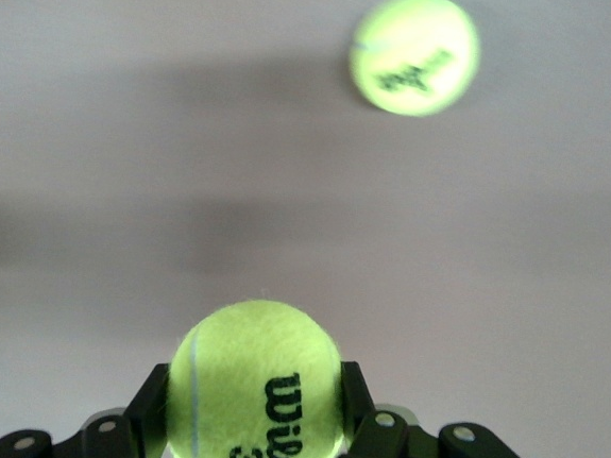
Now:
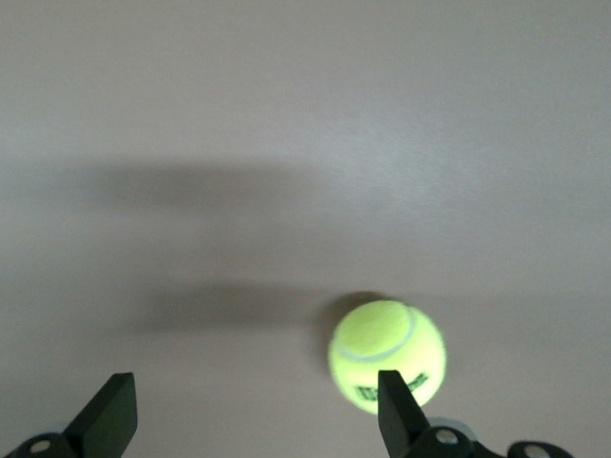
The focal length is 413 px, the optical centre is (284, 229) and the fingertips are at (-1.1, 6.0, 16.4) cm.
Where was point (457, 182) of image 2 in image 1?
out of view
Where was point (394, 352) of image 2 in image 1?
[413, 30]
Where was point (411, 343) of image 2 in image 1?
[431, 15]
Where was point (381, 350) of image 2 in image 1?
[400, 29]
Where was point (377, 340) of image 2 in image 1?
[395, 20]
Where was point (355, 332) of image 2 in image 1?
[372, 23]
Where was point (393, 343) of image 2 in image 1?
[412, 18]
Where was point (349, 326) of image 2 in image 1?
[366, 22]
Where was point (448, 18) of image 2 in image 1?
out of view
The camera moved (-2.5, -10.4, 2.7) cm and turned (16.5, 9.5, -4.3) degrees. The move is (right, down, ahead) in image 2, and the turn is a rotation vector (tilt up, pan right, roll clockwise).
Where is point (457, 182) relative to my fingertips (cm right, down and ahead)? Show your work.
In image 1: out of view, so can't triangulate
Depth by eye ≈ 27.0 cm
Right of the camera = (x − centre x) × depth / focal length = (457 − 284) × 27.0 / 413 = 11.3 cm
Down from the camera = (y − centre y) × depth / focal length = (182 − 229) × 27.0 / 413 = -3.1 cm
From the fingertips = (right, down, depth) − fingertips = (11.3, -3.1, 27.0) − (-1.1, 6.0, 16.4) = (12.4, -9.1, 10.6) cm
Is that point where the fingertips would close? no
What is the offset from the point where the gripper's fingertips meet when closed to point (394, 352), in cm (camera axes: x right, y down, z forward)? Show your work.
In image 1: (413, 30)
Lens distortion: small
With the camera's turn undone = (413, 30) rotated by (-16.5, -9.5, 4.3) degrees = (342, 173)
Shift in y = 173 − 352 = -179 px
Pixels from centre = 173 − 229 = -56 px
Depth = (focal length × move down − pixels from centre × move ahead) / shift = (413 × (-10.4) − (-56) × 2.7) / (-179) = (-4295.2 − (-151.2)) / (-179) = -4144 / (-179) = 23.2 cm
Right of the camera = (x − centre x) × depth / focal length = (394 − 284) × 23.2 / 413 = 6.2 cm
Down from the camera = (y − centre y) × depth / focal length = (352 − 229) × 23.2 / 413 = 6.9 cm
From the fingertips = (right, down, depth) − fingertips = (6.2, 6.9, 23.2) − (-1.1, 6.0, 16.4) = (7.3, 0.9, 6.8) cm
Is that point where the fingertips would close? no
